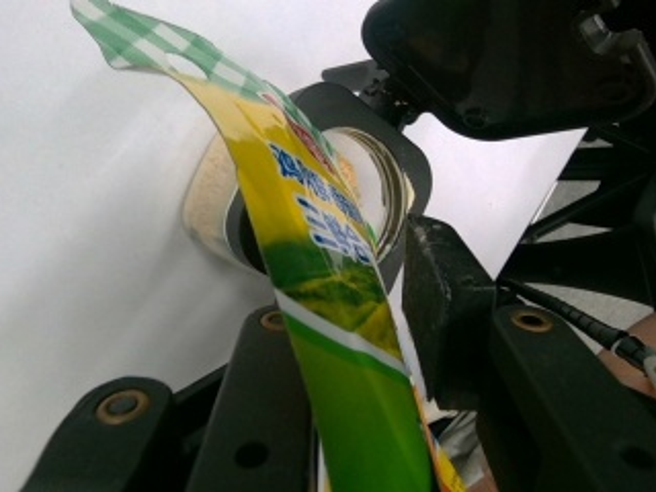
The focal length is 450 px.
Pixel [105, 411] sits 2.4 inches from the camera.
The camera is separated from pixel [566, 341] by 2.7 inches.
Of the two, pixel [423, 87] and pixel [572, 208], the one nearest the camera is pixel [423, 87].
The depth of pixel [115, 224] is 7.9 inches.
